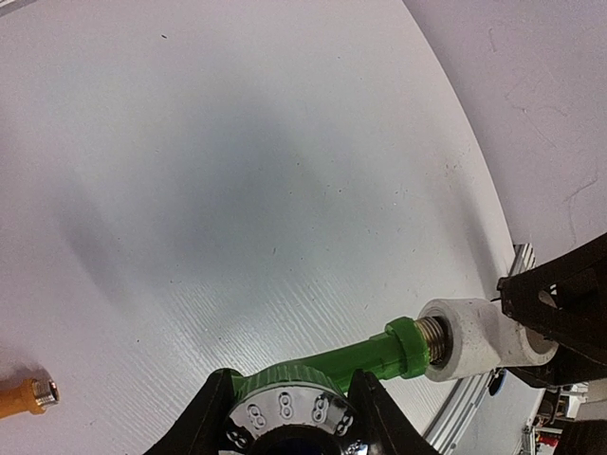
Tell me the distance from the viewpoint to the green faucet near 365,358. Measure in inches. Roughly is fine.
5 inches
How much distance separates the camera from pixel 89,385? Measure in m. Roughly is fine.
0.19 meters
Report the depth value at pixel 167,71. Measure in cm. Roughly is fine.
25 centimeters
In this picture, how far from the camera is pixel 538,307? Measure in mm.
100 millimeters
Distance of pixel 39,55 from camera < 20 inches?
yes
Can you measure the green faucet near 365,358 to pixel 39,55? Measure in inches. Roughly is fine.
13 inches
